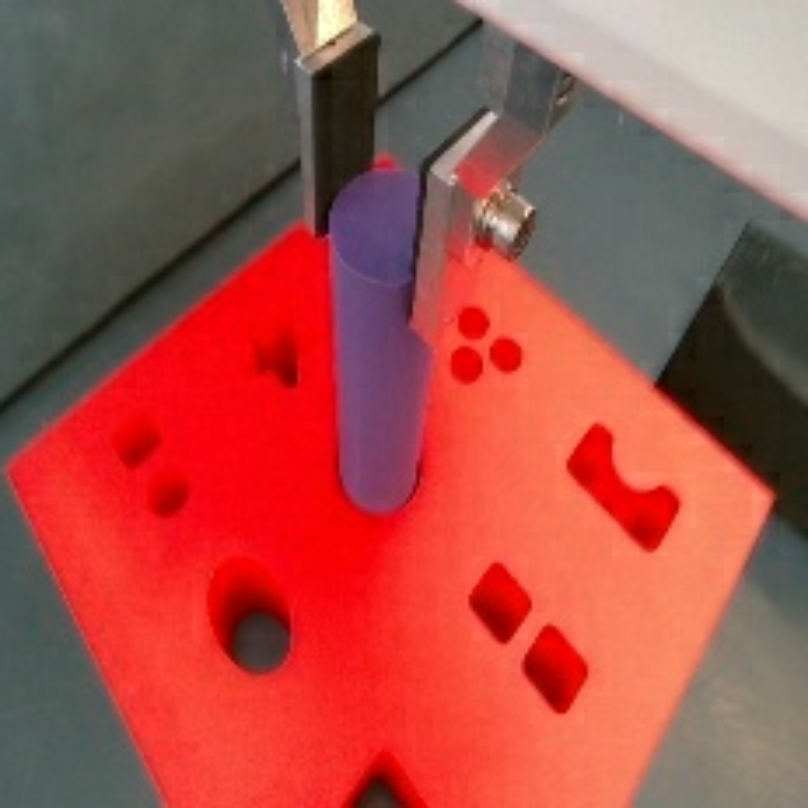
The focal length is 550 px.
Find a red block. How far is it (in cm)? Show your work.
Pixel: (571, 547)
Endpoints: (150, 769), (633, 371)
Size in pixels = sqrt((633 - 150)**2 + (769 - 371)**2) = 626 px
Physical size ~ 22.9 cm
Distance = focal length * physical size / size in pixels = 550 * 22.9 / 626 = 20.1 cm
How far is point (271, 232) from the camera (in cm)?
35.6
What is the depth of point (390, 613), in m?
0.201
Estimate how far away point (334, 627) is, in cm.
19.8
